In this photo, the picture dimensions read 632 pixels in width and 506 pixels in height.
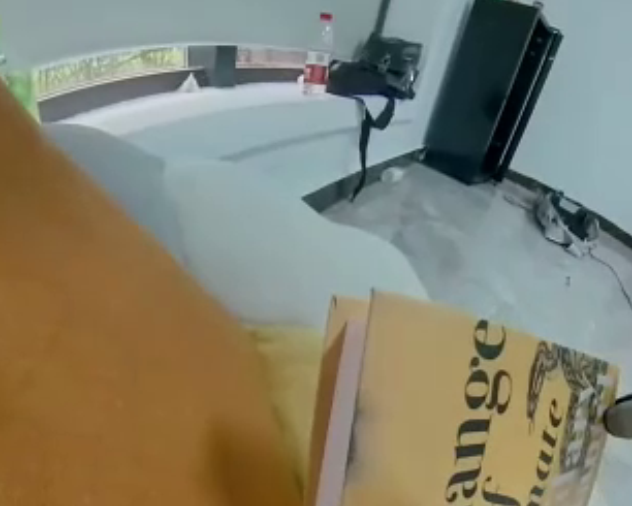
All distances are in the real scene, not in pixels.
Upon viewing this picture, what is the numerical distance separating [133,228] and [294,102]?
0.65 meters

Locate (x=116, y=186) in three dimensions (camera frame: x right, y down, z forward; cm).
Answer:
(-22.0, -8.3, 34.4)

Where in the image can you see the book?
[471,449]

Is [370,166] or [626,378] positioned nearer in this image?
[626,378]

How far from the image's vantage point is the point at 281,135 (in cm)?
80.2

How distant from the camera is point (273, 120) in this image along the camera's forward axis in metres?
0.75

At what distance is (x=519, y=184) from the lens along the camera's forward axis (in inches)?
85.90

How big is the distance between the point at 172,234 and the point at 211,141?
30.7 cm

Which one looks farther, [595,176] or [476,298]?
[595,176]

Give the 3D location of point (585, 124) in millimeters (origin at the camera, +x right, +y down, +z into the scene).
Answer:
(1765, -1051, 1753)

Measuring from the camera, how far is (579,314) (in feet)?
2.84

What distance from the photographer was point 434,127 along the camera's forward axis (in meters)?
1.85

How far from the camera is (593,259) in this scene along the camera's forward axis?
134.9cm

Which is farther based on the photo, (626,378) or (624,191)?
(624,191)

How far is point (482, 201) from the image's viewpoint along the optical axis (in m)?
1.61

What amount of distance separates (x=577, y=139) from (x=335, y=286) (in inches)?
96.07

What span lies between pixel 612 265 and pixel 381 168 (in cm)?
143.2

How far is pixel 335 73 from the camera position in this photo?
1042 mm
